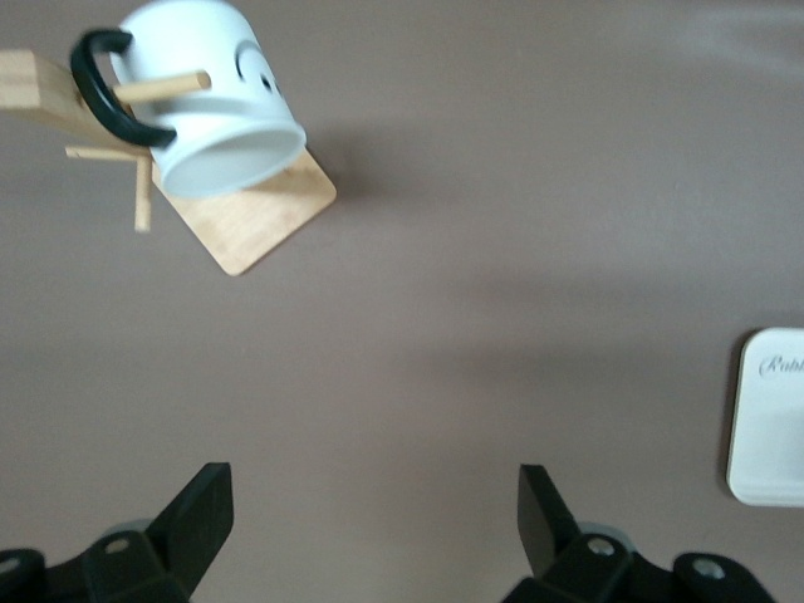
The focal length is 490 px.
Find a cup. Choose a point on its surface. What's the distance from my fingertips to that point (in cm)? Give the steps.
Where the fingertips would meet: pixel (375, 490), depth ≈ 16.4 cm
Cup: pixel (221, 138), depth ≈ 27.7 cm
Forward = object depth − fingertip depth = 27.7 − 16.4 = 11.3 cm
Right of the fingertips ≈ -9.5 cm
Down from the fingertips ≈ -15.8 cm
Total distance = √(forward² + right² + down²) = √(11.3² + (-9.5)² + (-15.8)²) = 21.6 cm
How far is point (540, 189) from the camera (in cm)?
56.4
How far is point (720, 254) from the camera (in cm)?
57.3
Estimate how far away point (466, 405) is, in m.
0.593
